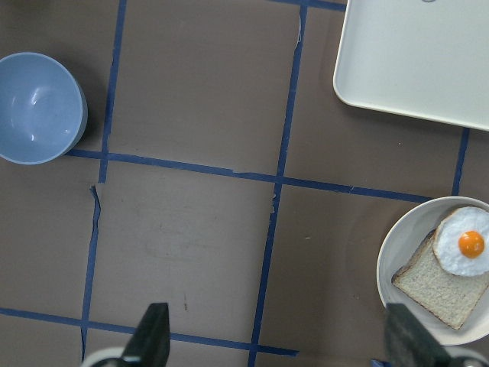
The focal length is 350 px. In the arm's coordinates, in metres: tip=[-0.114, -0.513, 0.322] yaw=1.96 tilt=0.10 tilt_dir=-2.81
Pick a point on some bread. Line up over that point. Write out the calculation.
Bread: at (451, 296)
Spot straight below the gripper: (256, 223)
Error right in the image ≈ 0.259 m
Error up in the image ≈ -0.100 m
Image right, in the arm's axes = (cos(yaw), sin(yaw)) = (cos(1.96), sin(1.96)) = (-0.379, 0.925)
Image up, in the arm's axes = (-sin(yaw), cos(yaw)) = (-0.925, -0.379)
Move = error right · image right + error up · image up = 0.259 · (-0.379, 0.925) + (-0.100) · (-0.925, -0.379) = (-0.006, 0.277) m
Goal = tip + move = (-0.114, -0.513) + (-0.006, 0.277) = (-0.120, -0.236) m
Distance to move = √((-0.006)² + 0.277²) = 0.277 m
Lined up before moving (within 0.02 m)? 0.277 ≥ 0.02, so no
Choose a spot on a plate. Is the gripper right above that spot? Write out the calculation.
Plate: at (411, 228)
Spot straight below the gripper: (256, 223)
Error right in the image ≈ 0.209 m
Error up in the image ≈ -0.010 m
Image right, in the arm's axes = (cos(yaw), sin(yaw)) = (cos(1.96), sin(1.96)) = (-0.379, 0.925)
Image up, in the arm's axes = (-sin(yaw), cos(yaw)) = (-0.925, -0.379)
Move = error right · image right + error up · image up = 0.209 · (-0.379, 0.925) + (-0.010) · (-0.925, -0.379) = (-0.070, 0.197) m
Goal = tip + move = (-0.114, -0.513) + (-0.070, 0.197) = (-0.184, -0.316) m
Distance to move = √((-0.070)² + 0.197²) = 0.209 m
Lined up (within 0.02 m)? 0.209 ≥ 0.02, so no
